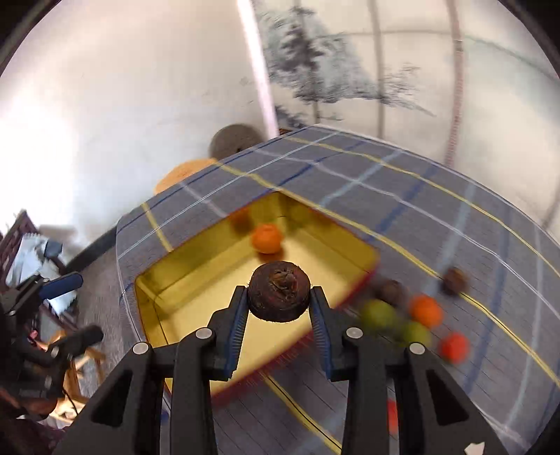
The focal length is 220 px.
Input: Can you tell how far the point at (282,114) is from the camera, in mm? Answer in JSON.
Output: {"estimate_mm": 1554}
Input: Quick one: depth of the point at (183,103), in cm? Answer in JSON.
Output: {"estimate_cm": 125.7}
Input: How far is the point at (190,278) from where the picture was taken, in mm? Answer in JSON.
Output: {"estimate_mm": 276}
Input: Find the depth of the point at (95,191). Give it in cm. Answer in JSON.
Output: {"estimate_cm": 117.8}
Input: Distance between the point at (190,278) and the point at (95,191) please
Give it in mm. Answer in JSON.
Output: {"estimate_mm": 1620}
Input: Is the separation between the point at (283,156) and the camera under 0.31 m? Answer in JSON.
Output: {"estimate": false}
